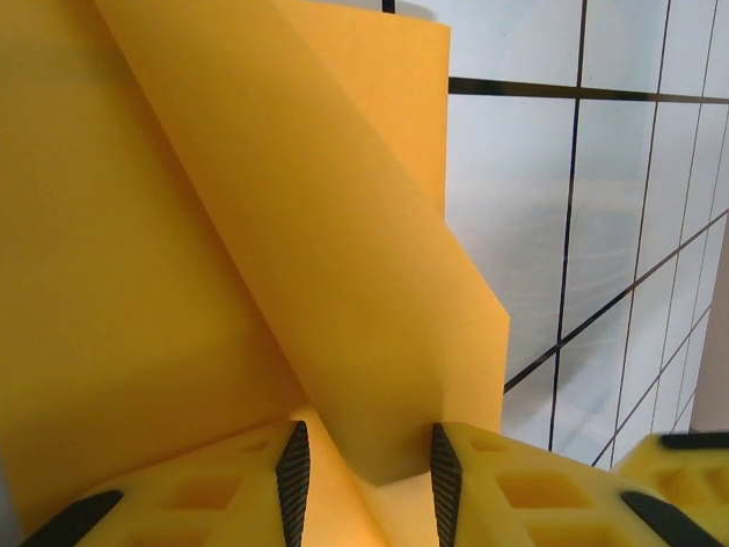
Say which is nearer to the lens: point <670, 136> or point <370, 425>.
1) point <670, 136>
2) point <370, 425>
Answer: 2
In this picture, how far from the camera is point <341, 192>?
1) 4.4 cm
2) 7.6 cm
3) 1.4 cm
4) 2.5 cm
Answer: 2
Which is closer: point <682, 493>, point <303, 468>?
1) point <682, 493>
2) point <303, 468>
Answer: 2
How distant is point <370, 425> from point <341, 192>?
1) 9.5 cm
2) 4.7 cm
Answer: 2
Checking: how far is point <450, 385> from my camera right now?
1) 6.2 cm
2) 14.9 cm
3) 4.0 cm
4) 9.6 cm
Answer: 4
